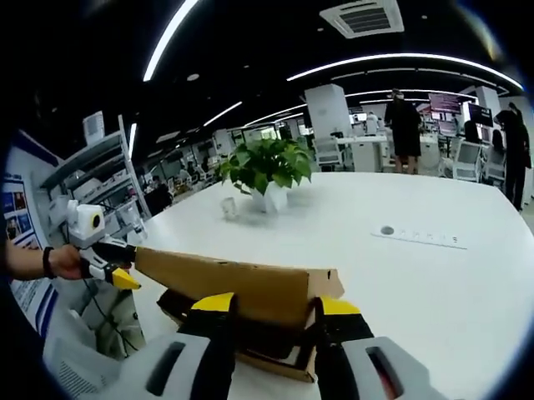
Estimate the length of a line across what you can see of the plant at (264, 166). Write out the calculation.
True size ≈ 35.1 cm
Opposite edges: (221, 176), (309, 156)
Apparent size = √((309 − 221)² + (176 − 156)²) = 90 px
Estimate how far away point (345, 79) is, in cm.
398.2
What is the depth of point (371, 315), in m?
0.230
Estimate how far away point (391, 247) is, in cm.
35.8
